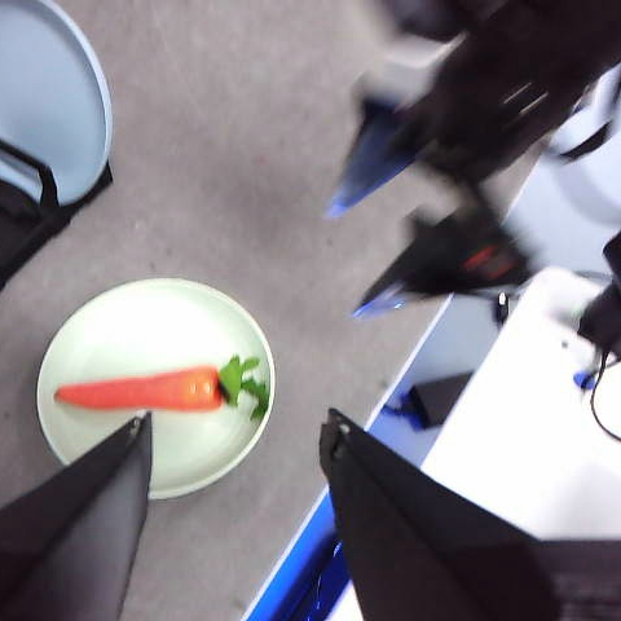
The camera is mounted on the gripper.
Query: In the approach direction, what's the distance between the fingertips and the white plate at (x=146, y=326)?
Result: Around 39.4 centimetres.
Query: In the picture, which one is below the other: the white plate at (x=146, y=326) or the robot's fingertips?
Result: The robot's fingertips.
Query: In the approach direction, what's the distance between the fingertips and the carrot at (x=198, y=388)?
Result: Around 33.4 centimetres.
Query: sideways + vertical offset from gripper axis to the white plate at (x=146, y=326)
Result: 8.6 centimetres to the left; 13.4 centimetres down.
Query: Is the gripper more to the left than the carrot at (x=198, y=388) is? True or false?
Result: False.
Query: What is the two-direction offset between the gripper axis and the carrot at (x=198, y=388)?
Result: 3.4 centimetres to the left; 16.7 centimetres down.
